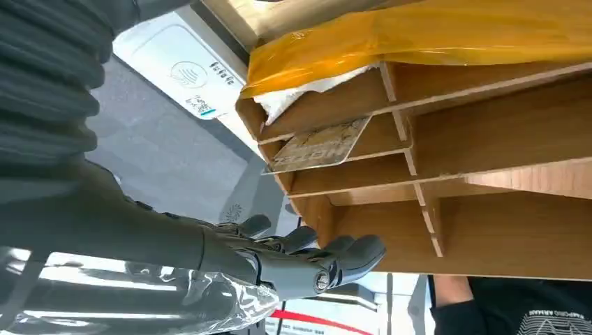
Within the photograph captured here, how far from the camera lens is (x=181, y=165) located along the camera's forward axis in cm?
221.2

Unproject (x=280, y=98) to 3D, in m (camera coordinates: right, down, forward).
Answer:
(-0.011, -0.048, 0.203)

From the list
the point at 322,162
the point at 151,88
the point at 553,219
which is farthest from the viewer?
the point at 151,88

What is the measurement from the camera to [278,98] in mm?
203

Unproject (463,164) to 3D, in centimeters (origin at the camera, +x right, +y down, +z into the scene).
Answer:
(9.8, -0.3, 17.7)

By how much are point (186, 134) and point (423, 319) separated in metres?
3.028

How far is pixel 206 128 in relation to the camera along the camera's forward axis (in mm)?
1727

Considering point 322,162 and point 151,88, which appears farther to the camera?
point 151,88

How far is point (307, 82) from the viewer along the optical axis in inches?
7.24

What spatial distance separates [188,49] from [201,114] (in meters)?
0.075

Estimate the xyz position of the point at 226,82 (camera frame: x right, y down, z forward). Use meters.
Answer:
(-0.057, -0.071, 0.246)

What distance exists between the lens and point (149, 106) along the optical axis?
5.347ft

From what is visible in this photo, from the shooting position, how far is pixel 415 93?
0.162 m

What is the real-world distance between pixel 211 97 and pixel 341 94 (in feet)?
0.422

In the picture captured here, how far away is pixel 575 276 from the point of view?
18.2 centimetres

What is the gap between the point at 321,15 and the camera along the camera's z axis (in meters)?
0.216

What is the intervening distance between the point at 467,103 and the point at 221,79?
0.594 ft

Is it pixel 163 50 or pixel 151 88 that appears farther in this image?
pixel 151 88

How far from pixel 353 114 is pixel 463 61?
0.061 meters

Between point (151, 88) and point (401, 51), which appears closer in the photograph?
point (401, 51)

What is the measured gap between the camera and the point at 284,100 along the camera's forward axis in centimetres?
20.6

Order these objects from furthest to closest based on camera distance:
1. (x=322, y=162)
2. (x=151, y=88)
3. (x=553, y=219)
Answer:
(x=151, y=88)
(x=553, y=219)
(x=322, y=162)

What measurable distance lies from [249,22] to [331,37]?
8.0 cm
